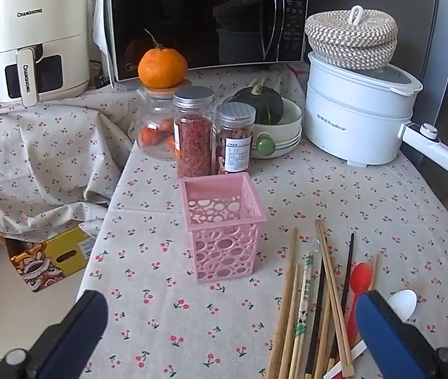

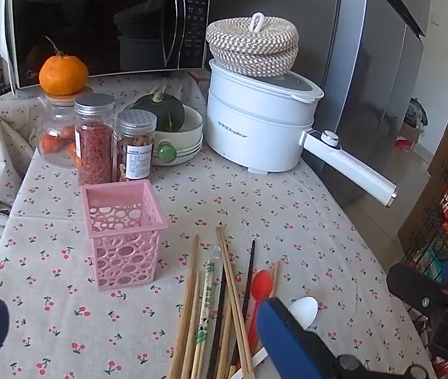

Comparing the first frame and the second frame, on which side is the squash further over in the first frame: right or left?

right

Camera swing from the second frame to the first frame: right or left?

left

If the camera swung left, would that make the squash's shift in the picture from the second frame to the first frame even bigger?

yes

